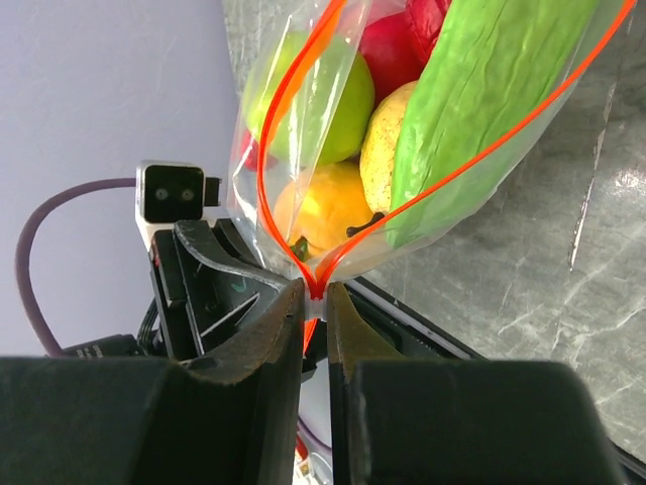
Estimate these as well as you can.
Tell me how far into the scene the point at x=465, y=420 sits, measured from the camera. Report lengths in centimetres. A rough figure will do.
The range from the camera to the point at x=465, y=420 is 3cm.
How much distance lies between the point at x=530, y=340 and the point at x=596, y=63, point to point? Report lengths in centimetres. A rough figure will do.
The actual distance between the point at x=530, y=340 and the point at x=596, y=63 is close to 18cm.
How far from the camera would you say the point at x=35, y=62 is? Report lengths in centimetres. A rough figure will do.
The camera is separated from the point at x=35, y=62 by 48cm.
